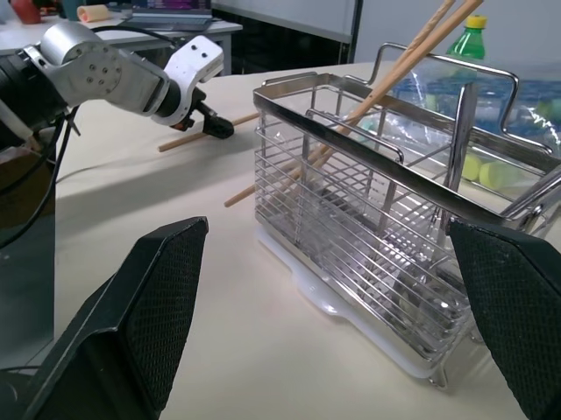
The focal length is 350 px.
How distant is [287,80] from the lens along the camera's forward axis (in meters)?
0.277

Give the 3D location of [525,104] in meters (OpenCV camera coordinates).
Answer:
(0.303, -0.128, 0.415)

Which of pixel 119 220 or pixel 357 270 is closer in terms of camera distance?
pixel 357 270

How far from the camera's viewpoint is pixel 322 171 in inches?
9.67

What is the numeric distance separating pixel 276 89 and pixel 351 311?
184mm

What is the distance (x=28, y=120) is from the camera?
295 millimetres

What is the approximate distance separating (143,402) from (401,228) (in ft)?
0.579

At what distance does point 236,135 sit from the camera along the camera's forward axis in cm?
52.8

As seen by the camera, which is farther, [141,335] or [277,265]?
[277,265]

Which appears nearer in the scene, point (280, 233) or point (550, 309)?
point (550, 309)

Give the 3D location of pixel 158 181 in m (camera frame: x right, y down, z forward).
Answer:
(-0.142, -0.034, 0.415)

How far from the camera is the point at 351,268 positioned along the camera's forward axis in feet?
0.835

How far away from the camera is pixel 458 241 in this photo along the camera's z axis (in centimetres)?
9.4

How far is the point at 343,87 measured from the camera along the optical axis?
280 mm

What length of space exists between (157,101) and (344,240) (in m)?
0.276

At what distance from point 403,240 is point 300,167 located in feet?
0.306

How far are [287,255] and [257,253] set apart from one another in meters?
0.033

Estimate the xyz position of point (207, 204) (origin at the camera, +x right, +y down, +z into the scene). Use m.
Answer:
(-0.076, -0.006, 0.384)

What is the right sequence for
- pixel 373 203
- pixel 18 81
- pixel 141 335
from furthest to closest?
1. pixel 18 81
2. pixel 373 203
3. pixel 141 335

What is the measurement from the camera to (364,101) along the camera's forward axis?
252 millimetres

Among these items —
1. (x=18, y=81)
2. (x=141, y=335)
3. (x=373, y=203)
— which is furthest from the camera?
(x=18, y=81)

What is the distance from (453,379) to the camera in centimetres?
23.6

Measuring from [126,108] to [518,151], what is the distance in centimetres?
36.3
